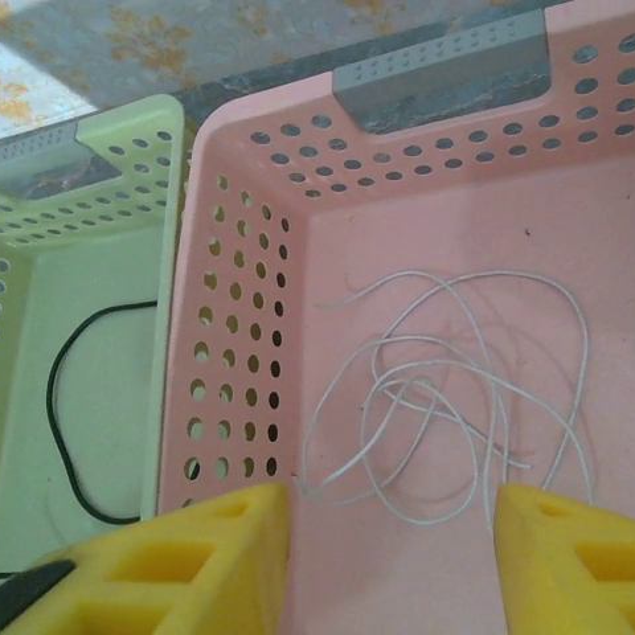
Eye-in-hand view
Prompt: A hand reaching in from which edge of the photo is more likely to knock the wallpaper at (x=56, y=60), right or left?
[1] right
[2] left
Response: [2] left

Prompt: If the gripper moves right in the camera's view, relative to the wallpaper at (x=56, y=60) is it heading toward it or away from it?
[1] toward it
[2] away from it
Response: [2] away from it

